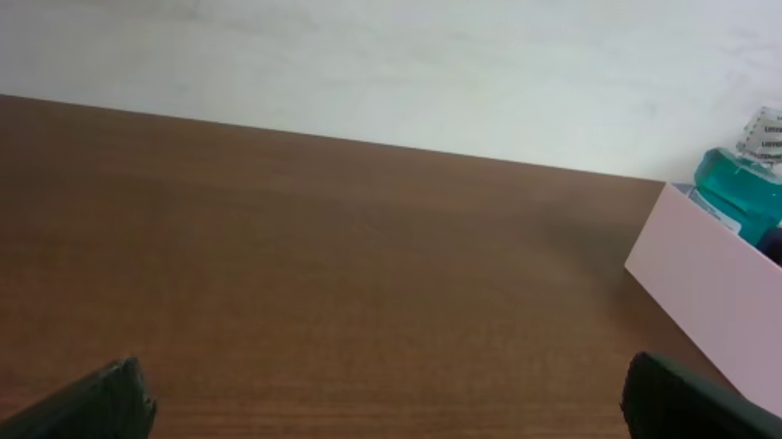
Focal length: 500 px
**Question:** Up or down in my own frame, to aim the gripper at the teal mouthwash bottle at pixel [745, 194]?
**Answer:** In gripper coordinates, pointing straight at the teal mouthwash bottle at pixel [745, 194] requires the gripper to move down.

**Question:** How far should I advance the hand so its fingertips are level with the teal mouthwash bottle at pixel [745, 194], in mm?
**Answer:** 271 millimeters ahead.

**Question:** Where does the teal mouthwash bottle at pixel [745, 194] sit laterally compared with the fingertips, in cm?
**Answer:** 26.8 centimeters right to line up with the teal mouthwash bottle at pixel [745, 194].

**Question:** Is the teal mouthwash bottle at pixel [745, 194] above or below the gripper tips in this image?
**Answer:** The teal mouthwash bottle at pixel [745, 194] appears above the gripper tips in the image.

